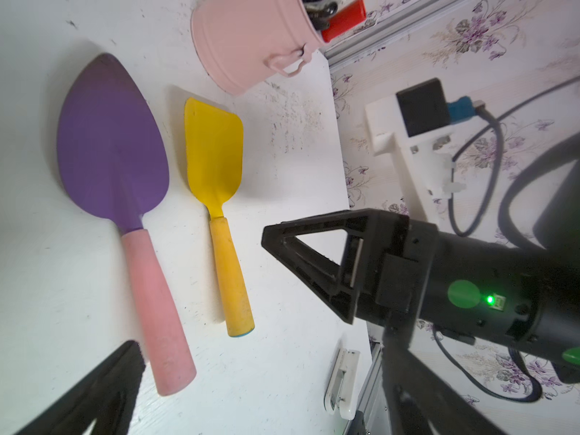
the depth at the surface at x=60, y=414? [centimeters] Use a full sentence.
Measured from the camera, the surface at x=60, y=414 is 6 centimeters away.

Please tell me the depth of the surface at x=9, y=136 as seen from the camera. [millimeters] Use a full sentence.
The estimated depth of the surface at x=9, y=136 from the camera is 119 millimeters.

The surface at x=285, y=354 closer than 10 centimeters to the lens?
No.

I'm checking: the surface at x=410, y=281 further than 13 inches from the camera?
No.

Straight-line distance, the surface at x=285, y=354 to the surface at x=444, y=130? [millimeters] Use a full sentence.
The vector from the surface at x=285, y=354 to the surface at x=444, y=130 has a length of 286 millimeters.

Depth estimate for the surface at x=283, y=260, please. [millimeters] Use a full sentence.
The estimated depth of the surface at x=283, y=260 from the camera is 184 millimeters.

